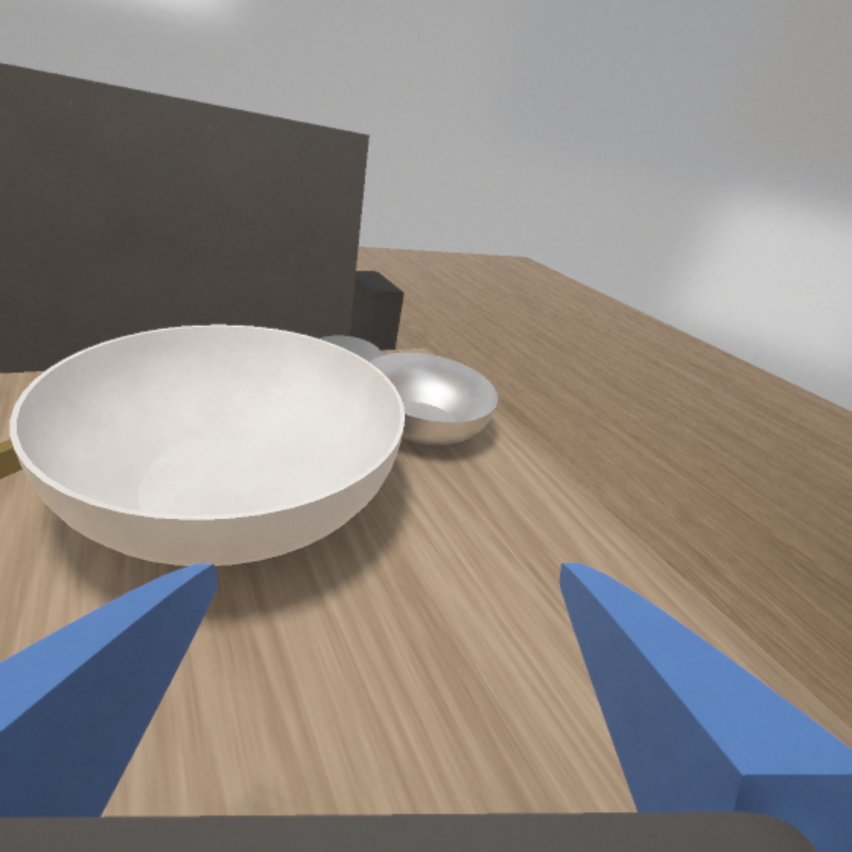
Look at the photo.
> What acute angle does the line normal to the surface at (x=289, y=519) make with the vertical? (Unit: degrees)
88 deg
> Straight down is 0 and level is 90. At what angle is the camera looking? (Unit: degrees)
57 deg
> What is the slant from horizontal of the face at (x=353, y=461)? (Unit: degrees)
40 deg
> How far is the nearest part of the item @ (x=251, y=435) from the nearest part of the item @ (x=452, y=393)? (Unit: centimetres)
1.0 cm
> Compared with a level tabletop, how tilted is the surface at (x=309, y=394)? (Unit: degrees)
53 deg
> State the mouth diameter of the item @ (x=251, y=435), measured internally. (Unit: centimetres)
22.8 cm
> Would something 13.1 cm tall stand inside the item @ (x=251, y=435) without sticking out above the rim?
No
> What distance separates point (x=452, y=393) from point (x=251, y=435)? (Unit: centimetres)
21.8 cm
